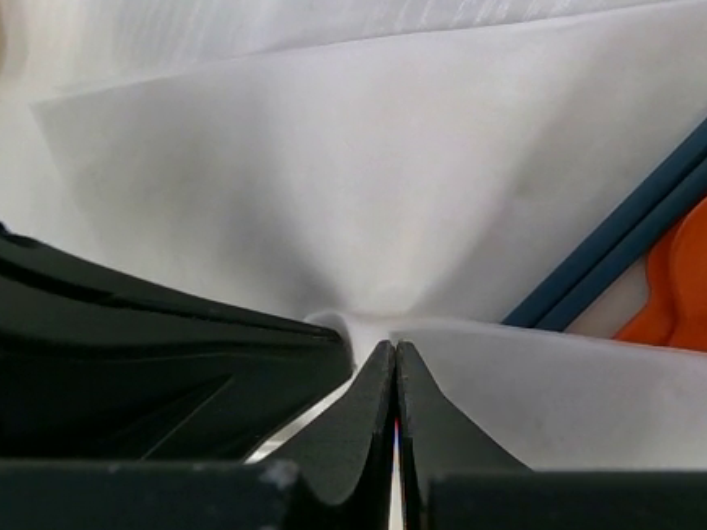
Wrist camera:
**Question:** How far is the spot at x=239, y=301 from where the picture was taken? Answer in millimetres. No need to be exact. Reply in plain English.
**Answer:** About 182 mm from the camera.

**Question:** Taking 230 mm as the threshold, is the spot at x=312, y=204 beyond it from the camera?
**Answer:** No

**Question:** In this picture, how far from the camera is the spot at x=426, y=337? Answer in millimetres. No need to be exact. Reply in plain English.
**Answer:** Looks like 146 mm.

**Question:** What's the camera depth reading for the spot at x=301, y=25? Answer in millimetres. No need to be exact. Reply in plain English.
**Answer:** 147 mm, roughly.

